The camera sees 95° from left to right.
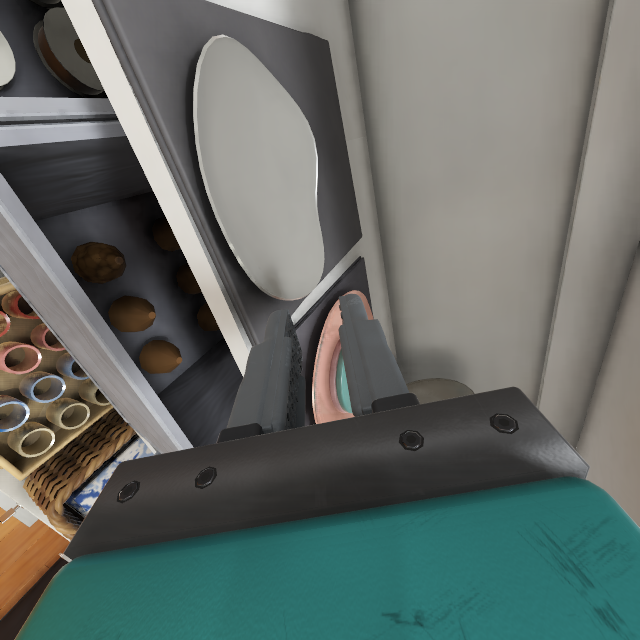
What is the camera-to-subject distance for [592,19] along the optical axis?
271mm

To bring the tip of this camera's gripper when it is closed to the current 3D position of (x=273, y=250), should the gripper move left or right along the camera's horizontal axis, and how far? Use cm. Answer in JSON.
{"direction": "left", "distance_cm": 3.4}

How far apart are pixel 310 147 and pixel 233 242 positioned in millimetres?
121

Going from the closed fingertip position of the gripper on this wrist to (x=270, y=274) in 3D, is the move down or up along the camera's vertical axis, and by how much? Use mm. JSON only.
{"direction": "up", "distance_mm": 34}

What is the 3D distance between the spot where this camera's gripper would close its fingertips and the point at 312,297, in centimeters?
14.1

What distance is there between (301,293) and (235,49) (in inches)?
5.97

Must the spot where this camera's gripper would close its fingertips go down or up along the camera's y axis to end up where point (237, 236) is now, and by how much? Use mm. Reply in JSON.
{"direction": "up", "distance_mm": 52}

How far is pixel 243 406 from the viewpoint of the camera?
0.092 meters

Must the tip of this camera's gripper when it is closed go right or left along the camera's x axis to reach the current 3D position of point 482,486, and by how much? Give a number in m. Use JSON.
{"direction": "right", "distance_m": 0.027}

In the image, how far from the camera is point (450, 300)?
0.478 metres

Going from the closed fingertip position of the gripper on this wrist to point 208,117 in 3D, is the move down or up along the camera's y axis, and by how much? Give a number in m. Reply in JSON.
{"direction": "up", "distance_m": 0.109}

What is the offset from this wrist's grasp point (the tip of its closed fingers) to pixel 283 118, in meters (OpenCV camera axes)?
(-0.026, -0.146, 0.054)

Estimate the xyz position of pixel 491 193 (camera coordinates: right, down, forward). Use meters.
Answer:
(0.221, -0.163, 0.376)

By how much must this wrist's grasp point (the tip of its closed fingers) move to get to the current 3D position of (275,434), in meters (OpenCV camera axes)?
(-0.010, 0.024, -0.087)

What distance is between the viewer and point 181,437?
0.278 m

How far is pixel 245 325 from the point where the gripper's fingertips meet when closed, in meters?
0.074

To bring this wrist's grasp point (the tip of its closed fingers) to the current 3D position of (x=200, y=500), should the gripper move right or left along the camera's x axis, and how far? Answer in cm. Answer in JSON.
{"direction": "left", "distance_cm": 2.3}

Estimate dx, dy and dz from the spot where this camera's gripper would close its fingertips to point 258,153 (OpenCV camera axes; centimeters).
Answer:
(-4.1, -11.5, 4.4)

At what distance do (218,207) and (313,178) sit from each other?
0.113 metres

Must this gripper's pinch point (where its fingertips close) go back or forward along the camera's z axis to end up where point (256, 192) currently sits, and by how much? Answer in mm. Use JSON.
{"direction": "forward", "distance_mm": 44}
